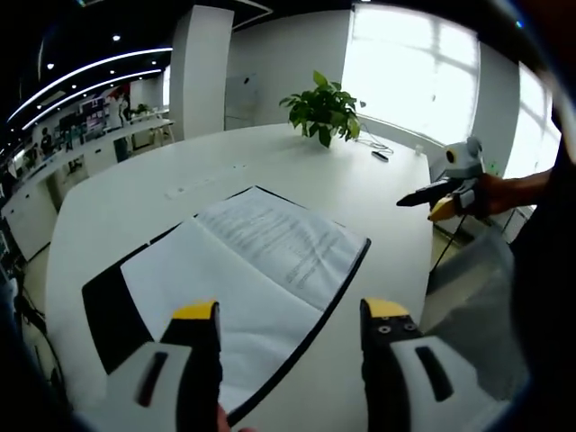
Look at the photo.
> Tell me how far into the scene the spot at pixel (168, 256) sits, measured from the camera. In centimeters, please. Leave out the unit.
26.7
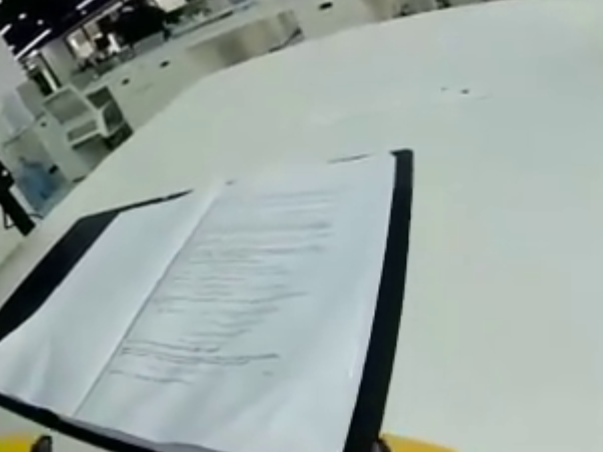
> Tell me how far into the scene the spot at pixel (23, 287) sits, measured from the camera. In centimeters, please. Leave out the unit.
46.7
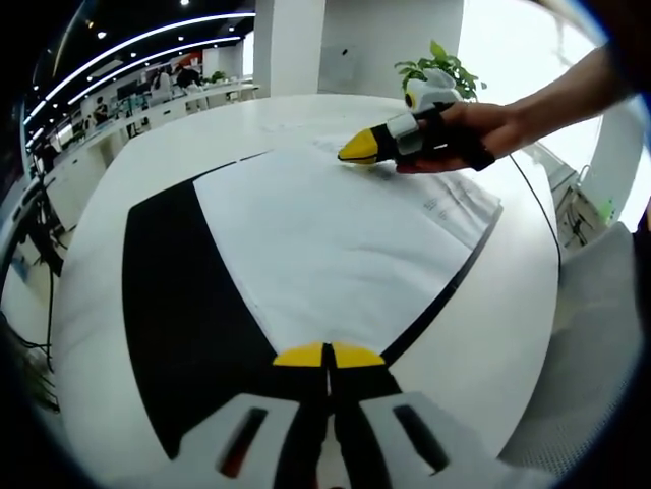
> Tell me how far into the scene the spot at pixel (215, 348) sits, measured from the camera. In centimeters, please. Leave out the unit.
11.1
